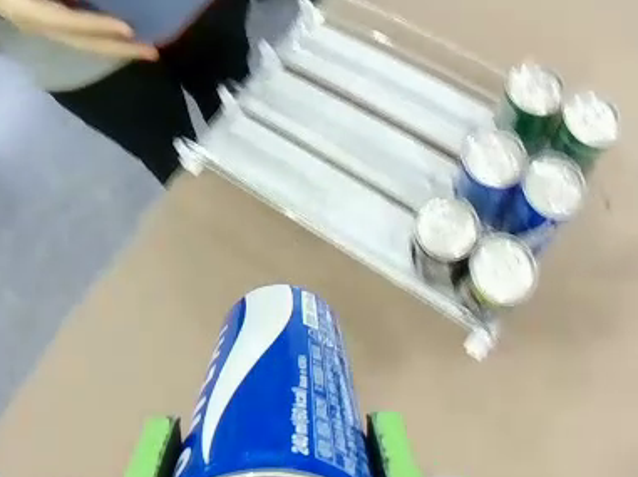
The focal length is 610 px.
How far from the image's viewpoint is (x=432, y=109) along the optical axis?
63.1 centimetres

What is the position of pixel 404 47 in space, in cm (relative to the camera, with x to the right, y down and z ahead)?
(10.0, -21.9, 66.6)

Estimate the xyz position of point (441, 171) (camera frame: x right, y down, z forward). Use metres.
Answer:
(0.126, -0.069, 0.607)

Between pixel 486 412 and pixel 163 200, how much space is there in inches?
15.96

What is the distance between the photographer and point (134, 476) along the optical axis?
115 mm

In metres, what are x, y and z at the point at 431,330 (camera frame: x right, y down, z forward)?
(0.109, 0.088, 0.569)

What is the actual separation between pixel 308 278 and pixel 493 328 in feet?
0.614

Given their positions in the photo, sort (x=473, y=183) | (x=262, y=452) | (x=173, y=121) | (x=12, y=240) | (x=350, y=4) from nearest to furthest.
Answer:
(x=262, y=452) → (x=473, y=183) → (x=350, y=4) → (x=173, y=121) → (x=12, y=240)

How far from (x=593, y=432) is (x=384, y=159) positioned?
13.63 inches

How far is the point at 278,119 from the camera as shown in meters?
0.650

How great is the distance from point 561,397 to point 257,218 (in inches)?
14.05

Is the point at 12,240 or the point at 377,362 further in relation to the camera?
the point at 12,240

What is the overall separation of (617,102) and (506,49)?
0.461ft

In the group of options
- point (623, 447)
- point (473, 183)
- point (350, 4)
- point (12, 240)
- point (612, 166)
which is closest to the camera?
point (473, 183)

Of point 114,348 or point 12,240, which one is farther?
point 12,240

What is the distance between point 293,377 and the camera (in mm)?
143

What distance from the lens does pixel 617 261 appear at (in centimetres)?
56.1

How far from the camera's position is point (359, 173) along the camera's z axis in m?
0.620

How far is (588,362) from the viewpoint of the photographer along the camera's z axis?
0.538 meters

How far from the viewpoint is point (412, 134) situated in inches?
24.78

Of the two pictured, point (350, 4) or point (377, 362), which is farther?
point (350, 4)

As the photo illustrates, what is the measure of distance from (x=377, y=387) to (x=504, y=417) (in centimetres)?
12.6

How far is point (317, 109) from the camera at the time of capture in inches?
25.53
